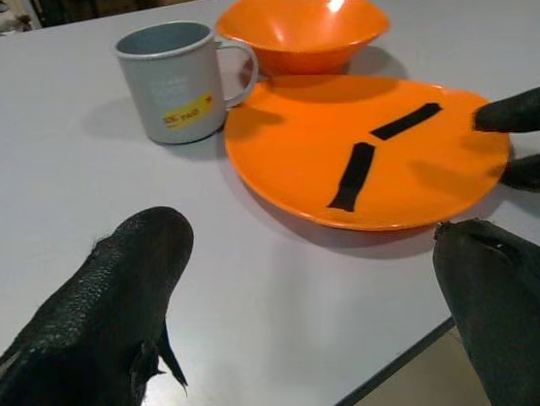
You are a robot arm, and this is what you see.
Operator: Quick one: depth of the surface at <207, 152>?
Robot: 13.1 inches
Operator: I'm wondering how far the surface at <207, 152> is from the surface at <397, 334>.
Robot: 8.2 inches
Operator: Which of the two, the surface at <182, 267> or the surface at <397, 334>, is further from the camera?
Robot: the surface at <397, 334>
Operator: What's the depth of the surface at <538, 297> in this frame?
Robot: 2.6 inches
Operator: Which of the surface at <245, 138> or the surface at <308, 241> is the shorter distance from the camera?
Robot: the surface at <308, 241>
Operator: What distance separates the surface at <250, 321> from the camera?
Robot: 8.4 inches
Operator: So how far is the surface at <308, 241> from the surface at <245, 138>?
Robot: 4.8 inches
